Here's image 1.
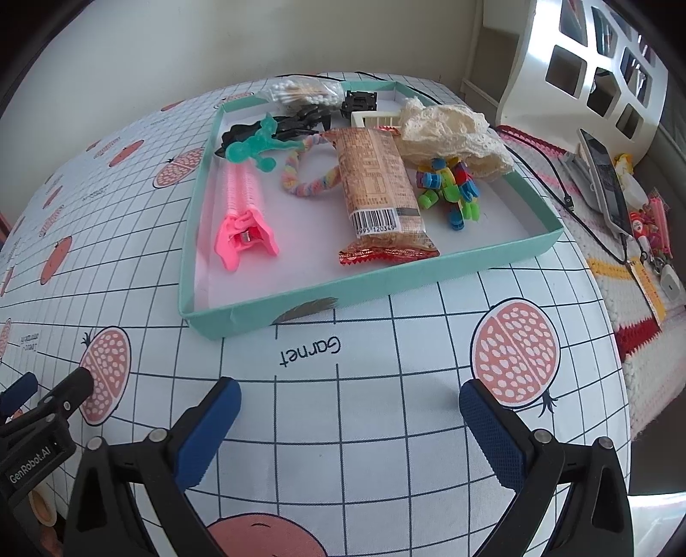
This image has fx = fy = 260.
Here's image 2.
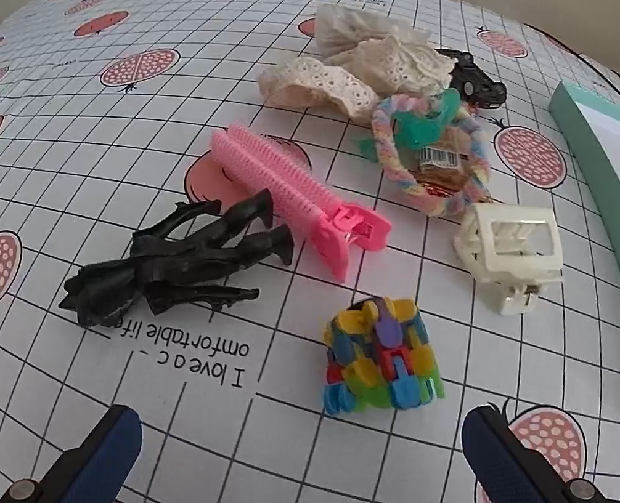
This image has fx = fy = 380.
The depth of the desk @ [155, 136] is 22.8 centimeters.
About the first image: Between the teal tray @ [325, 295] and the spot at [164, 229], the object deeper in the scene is the spot at [164, 229].
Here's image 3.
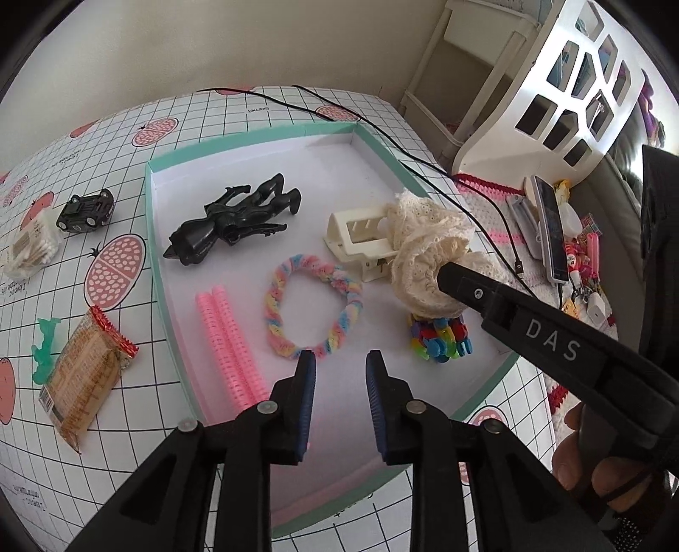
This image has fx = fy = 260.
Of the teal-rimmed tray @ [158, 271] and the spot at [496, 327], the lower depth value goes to the spot at [496, 327].
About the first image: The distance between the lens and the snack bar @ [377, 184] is 12.9 centimeters.
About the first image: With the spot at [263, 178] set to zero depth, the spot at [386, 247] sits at -4.9 centimeters.
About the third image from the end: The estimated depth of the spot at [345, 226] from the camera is 15.9 centimeters.
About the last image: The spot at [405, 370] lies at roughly 17.5 centimeters from the camera.
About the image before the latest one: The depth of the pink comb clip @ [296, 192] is 17.3 centimeters.
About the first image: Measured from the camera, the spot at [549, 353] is 12.3 centimeters away.
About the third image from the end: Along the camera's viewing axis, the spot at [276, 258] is 14.7 centimeters out.
